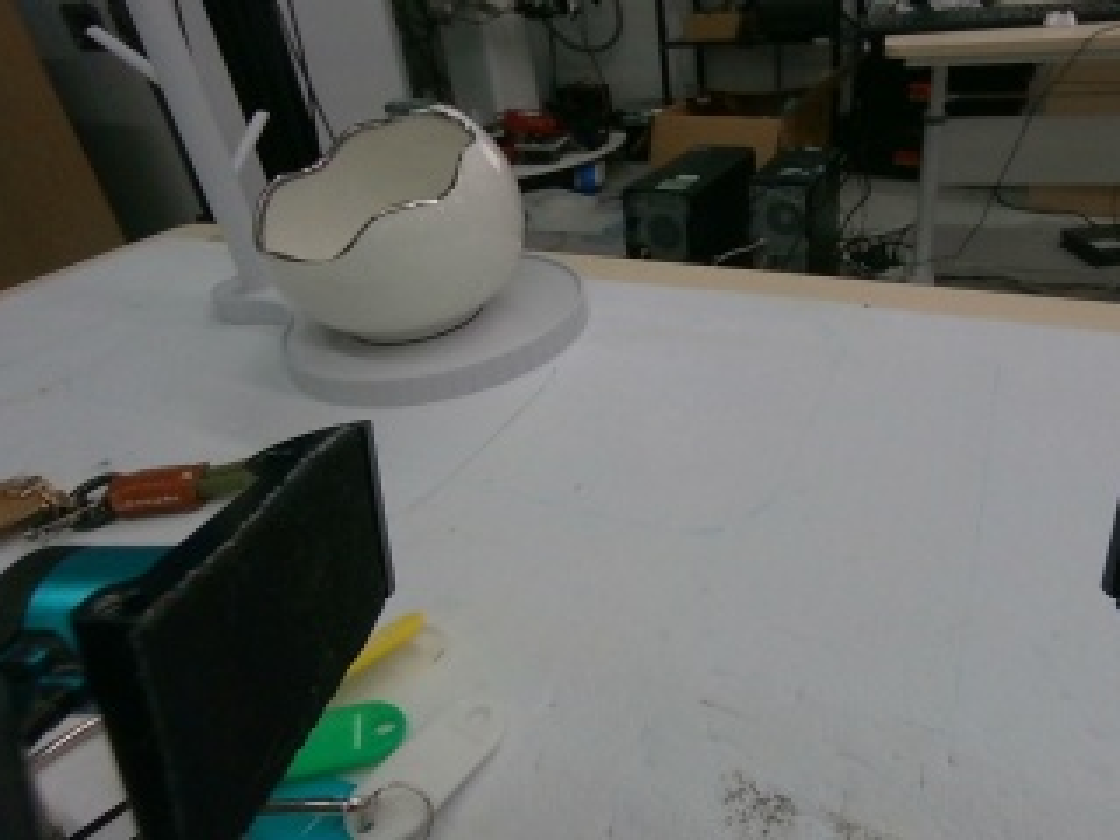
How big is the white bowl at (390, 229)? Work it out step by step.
Actual span ≈ 12.3 cm
Edge pixels: (293, 302), (505, 160)
Span in pixels = √((505 − 293)² + (302 − 160)²) = 255 px
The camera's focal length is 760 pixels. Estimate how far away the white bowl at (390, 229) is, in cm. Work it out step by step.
Distance from the camera = focal length × actual span / span in pixels = 760 × 12.3 / 255 = 36.7 cm
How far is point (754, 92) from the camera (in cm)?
286.3
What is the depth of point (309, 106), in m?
1.412
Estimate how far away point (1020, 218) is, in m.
2.247
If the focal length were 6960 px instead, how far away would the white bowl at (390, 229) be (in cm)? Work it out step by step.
Distance from the camera = focal length × actual span / span in pixels = 6960 × 12.3 / 255 = 335.7 cm
